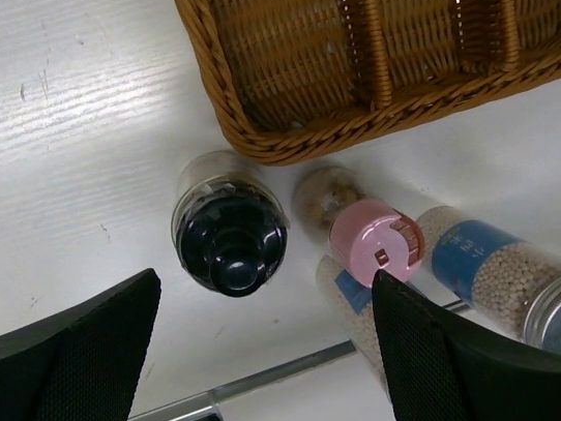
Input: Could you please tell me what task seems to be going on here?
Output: Picking up or sorting containers
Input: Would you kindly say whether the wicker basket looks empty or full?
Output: It looks empty
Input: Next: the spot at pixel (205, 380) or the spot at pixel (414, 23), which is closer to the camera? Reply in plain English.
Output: The spot at pixel (414, 23) is closer.
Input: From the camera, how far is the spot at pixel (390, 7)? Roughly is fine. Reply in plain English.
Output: That's 0.29 m.
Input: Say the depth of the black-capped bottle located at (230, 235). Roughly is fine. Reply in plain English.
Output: That's 0.19 m.
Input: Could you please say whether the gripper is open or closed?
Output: Open
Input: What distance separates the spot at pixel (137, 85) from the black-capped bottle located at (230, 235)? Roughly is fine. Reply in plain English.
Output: My estimate is 0.15 m.
